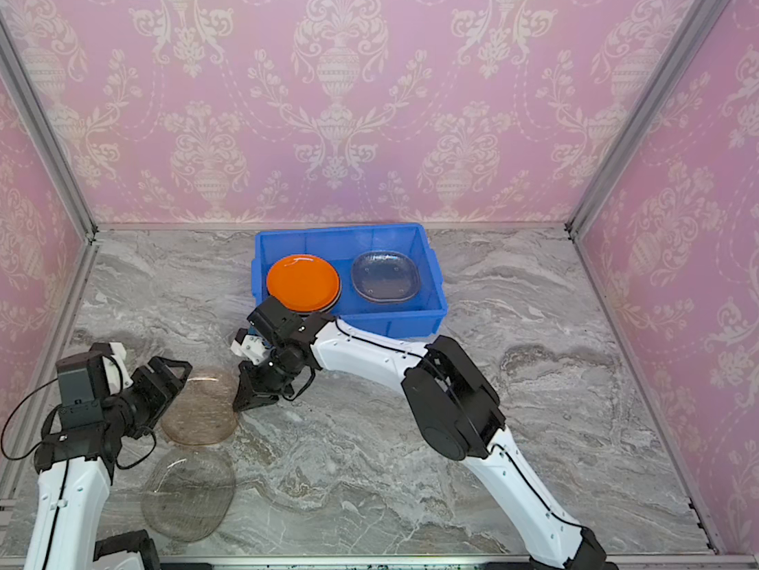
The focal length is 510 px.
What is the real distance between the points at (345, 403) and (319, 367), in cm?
21.3
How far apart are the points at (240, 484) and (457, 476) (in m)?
0.367
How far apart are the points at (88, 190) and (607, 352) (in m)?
1.180
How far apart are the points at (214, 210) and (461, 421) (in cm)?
82.7
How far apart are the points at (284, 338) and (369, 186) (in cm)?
50.6
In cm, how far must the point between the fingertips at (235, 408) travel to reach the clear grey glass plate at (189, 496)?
16.6
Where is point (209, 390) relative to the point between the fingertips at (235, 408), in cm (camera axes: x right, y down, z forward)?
-5.5, -2.5, 3.5
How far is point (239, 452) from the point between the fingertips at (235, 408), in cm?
8.0
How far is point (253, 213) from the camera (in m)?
1.256
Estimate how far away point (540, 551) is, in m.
0.654
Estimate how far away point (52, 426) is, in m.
0.629
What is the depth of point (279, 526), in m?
0.817
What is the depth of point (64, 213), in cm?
119.2
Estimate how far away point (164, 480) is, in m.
0.854
